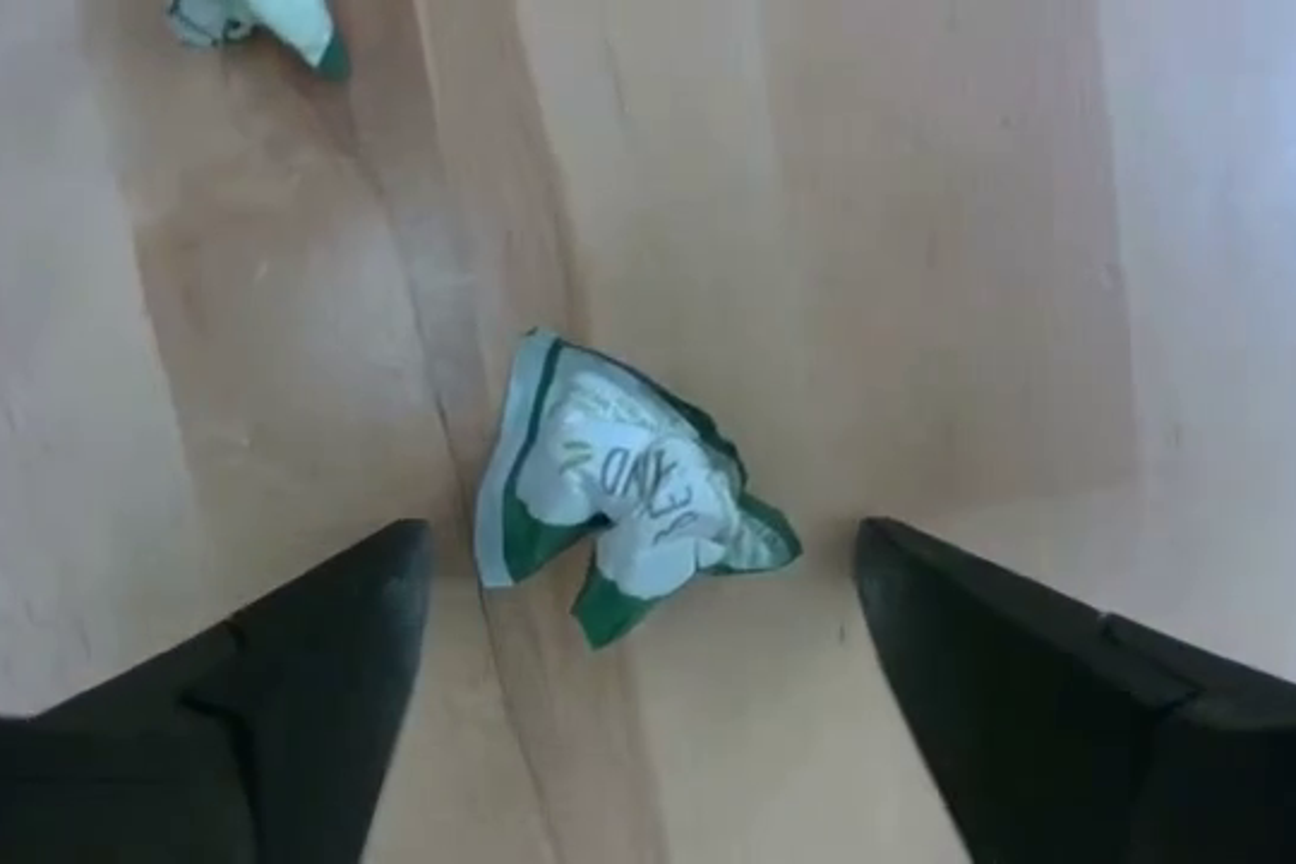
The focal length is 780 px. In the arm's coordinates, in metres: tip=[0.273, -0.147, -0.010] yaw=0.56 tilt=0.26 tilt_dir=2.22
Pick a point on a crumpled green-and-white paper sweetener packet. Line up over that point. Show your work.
Crumpled green-and-white paper sweetener packet: pixel (625, 488)
Spot straight below the gripper: (665, 565)
Error right in the image ≈ -0.006 m
Error up in the image ≈ 0.013 m
Image right, in the arm's axes = (cos(yaw), sin(yaw)) = (cos(0.56), sin(0.56)) = (0.847, 0.531)
Image up, in the arm's axes = (-sin(yaw), cos(yaw)) = (-0.531, 0.847)
Move = error right * image right + error up * image up = -0.006 * (0.847, 0.531) + 0.013 * (-0.531, 0.847) = (-0.012, 0.008) m
Target = tip + move = (0.273, -0.147) + (-0.012, 0.008) = (0.261, -0.139) m
Distance to move = sqrt((-0.012)^2 + 0.008^2) = 0.014 m
Lined up to begin with (within 0.02 m)? 0.014 < 0.02, so yes
